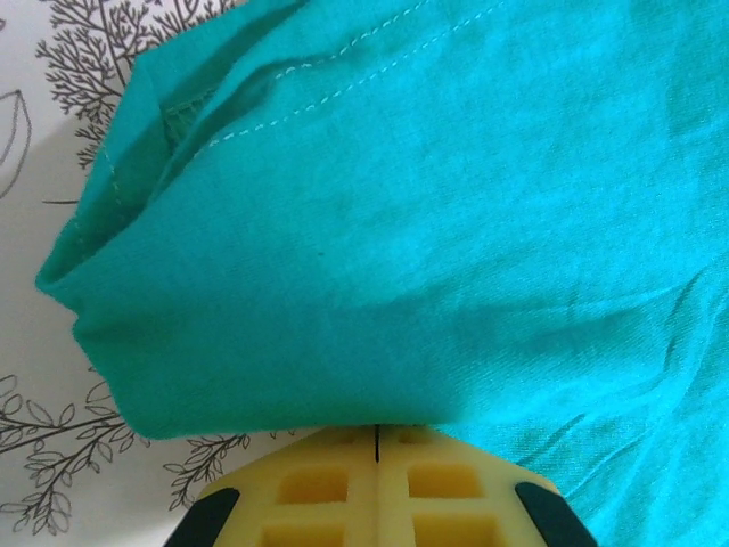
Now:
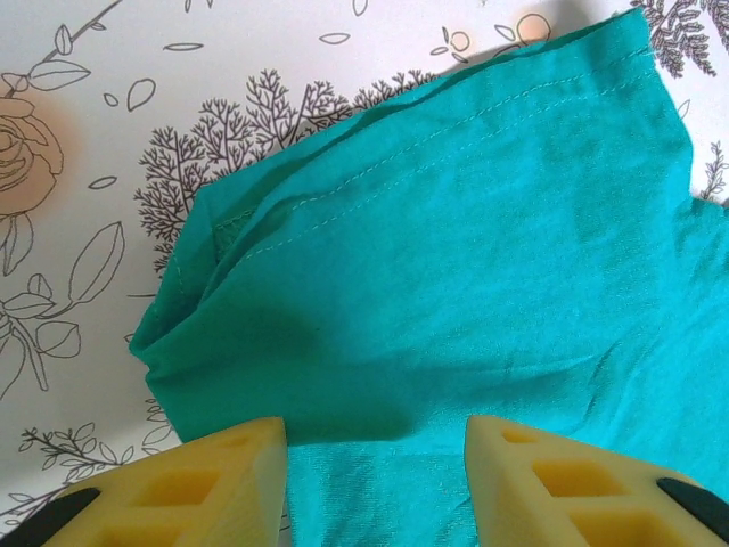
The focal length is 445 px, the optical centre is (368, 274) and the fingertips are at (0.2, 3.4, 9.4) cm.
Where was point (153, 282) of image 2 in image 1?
[78, 182]
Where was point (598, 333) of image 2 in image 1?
[681, 259]
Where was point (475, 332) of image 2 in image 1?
[528, 258]
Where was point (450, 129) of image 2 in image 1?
out of view
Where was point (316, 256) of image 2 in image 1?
[313, 151]
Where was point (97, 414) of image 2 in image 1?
[16, 364]
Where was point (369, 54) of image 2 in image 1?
out of view
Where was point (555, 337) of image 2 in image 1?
[627, 265]
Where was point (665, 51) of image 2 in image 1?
out of view
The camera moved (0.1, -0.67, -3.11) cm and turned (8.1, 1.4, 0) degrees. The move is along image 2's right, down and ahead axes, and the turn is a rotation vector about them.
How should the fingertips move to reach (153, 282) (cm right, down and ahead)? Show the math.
Same point in image 1: (78, 182)
Lens distortion: small
With the camera's turn undone = (78, 182) rotated by (-8.1, -1.4, 0) degrees = (68, 245)
Disparity in x = 68 - 153 = -85 px
Pixels from centre = 68 - 368 = -300 px
Depth = (focal length * move right - pixels from centre * move ahead) / disparity = (445 * 0.1 - (-300) * (-3.11)) / (-85) = (44.5 - 933) / (-85) = -888.5 / (-85) = 10.5 cm
Right of the camera = (x - centre x) * depth / focal length = (153 - 368) * 10.5 / 445 = -5.1 cm
Down from the camera = (y - centre y) * depth / focal length = (282 - 274) * 10.5 / 445 = 0.2 cm
From the fingertips = (right, down, depth) - fingertips = (-5.1, 0.2, 10.5) - (0.2, 3.4, 9.4) = (-5.3, -3.2, 1.1) cm
Between the fingers? no
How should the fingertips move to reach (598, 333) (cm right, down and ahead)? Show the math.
Same point in image 1: (681, 259)
Lens distortion: small
With the camera's turn undone = (681, 259) rotated by (-8.1, -1.4, 0) degrees = (667, 322)
Disparity in x = 667 - 598 = 69 px
Pixels from centre = 667 - 368 = 299 px
Depth = (focal length * move right - pixels from centre * move ahead) / disparity = (445 * 0.1 - 299 * (-3.11)) / 69 = (44.5 - (-929.89)) / 69 = 974.39 / 69 = 14.1 cm
Right of the camera = (x - centre x) * depth / focal length = (598 - 368) * 14.1 / 445 = 7.3 cm
Down from the camera = (y - centre y) * depth / focal length = (333 - 274) * 14.1 / 445 = 1.9 cm
From the fingertips = (right, down, depth) - fingertips = (7.3, 1.9, 14.1) - (0.2, 3.4, 9.4) = (7.1, -1.5, 4.7) cm
Between the fingers? no
